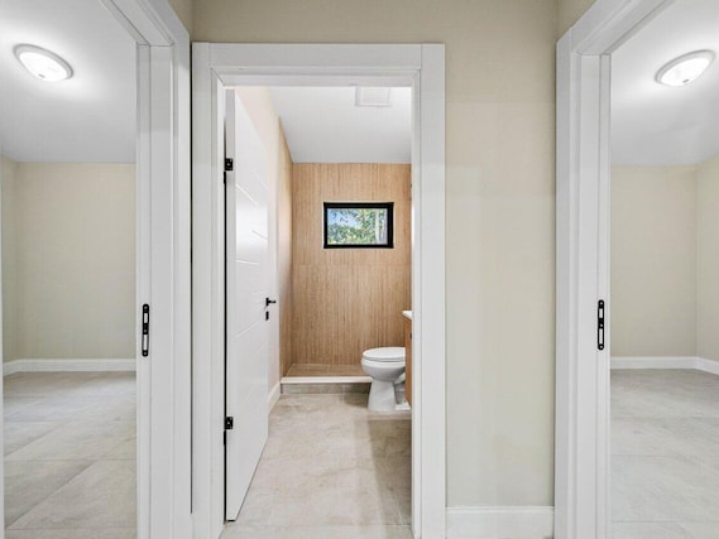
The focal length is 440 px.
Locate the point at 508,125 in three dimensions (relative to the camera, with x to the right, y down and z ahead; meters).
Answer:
(0.62, -0.59, 1.79)

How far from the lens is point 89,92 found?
2.00 meters

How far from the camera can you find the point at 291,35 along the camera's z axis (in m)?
1.79

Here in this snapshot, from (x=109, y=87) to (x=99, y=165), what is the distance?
0.38 meters

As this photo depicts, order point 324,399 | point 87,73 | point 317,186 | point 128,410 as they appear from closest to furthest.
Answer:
point 87,73
point 128,410
point 324,399
point 317,186

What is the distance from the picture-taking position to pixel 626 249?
4.36m

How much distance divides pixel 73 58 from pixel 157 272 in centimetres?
113

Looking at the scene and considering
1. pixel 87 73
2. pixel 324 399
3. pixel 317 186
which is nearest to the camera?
pixel 87 73

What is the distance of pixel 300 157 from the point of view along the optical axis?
480 centimetres

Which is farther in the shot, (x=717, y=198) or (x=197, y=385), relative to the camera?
(x=717, y=198)

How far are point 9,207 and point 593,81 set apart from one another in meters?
2.22

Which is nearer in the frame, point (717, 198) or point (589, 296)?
point (589, 296)

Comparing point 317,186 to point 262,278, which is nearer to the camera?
point 262,278

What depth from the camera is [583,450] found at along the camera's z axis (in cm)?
164

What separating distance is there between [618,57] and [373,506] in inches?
127

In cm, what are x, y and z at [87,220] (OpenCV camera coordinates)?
(-119, -22, 196)

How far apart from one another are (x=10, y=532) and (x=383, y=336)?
141 inches

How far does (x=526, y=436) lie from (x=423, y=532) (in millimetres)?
567

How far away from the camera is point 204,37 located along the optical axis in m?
1.79

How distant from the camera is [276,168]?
375 centimetres

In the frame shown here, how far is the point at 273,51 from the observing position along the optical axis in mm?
1772

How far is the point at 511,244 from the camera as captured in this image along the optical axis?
5.91 feet

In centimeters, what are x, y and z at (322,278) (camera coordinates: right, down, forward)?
(-41, 10, 496)
